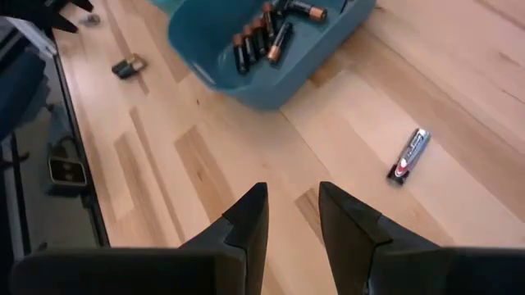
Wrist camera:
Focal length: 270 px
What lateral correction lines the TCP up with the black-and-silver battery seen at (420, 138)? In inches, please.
5 in right
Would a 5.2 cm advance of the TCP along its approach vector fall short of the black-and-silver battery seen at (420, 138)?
Yes
